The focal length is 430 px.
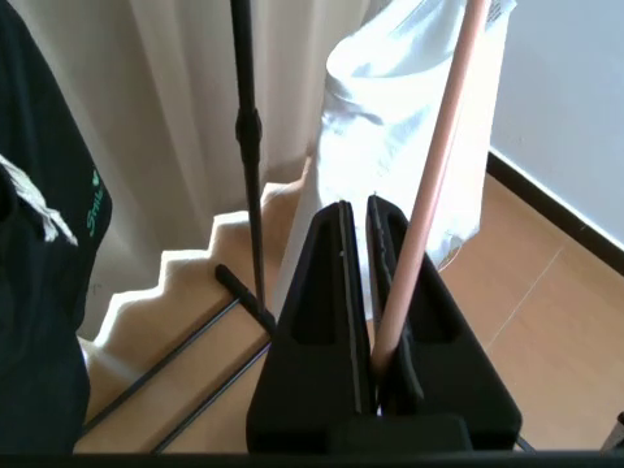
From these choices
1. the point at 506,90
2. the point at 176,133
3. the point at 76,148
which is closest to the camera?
the point at 76,148

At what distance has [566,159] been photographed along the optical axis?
135.0 cm

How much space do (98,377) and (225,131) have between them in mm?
739

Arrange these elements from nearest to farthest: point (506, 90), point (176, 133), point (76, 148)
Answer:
point (76, 148) → point (176, 133) → point (506, 90)

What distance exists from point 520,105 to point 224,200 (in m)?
0.997

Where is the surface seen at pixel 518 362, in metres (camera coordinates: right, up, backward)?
(0.625, -0.388, -1.262)

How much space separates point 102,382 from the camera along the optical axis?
3.778 feet

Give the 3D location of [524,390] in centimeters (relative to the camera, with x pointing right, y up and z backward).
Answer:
(62.5, -46.0, -122.1)

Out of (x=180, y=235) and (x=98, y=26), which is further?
(x=180, y=235)

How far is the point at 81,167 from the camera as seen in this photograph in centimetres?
58.1

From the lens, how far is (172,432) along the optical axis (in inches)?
43.63

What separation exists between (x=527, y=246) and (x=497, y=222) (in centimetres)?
12.9

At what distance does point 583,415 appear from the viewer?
1196 millimetres

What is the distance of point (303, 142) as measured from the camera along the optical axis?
1319mm

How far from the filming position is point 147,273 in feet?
3.827

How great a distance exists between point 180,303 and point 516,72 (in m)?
1.254

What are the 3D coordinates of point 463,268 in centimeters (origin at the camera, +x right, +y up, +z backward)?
(50.7, -11.4, -140.5)

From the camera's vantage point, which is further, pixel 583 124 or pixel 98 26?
pixel 583 124

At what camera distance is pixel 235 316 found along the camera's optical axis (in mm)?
1271

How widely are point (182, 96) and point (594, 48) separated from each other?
3.508 feet

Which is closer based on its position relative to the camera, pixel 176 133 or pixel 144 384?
pixel 176 133

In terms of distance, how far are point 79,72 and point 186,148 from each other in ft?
0.967

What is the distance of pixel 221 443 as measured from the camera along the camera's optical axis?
3.612 feet
